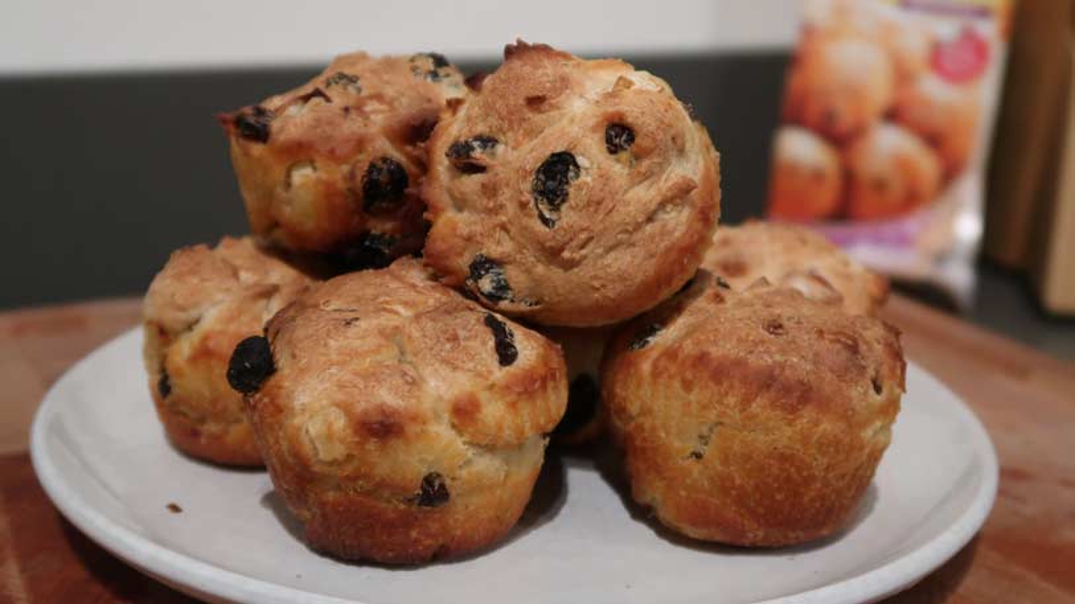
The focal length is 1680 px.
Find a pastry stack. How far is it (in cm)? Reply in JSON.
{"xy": [515, 312], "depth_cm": 38.3}
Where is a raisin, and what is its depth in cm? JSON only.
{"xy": [553, 185], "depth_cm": 37.2}
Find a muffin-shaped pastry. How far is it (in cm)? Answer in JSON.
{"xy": [399, 414], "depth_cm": 35.7}
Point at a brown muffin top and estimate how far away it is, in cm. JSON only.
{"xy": [569, 190], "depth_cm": 37.1}
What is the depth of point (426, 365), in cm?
36.7
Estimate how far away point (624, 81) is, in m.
0.383
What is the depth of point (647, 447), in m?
0.390
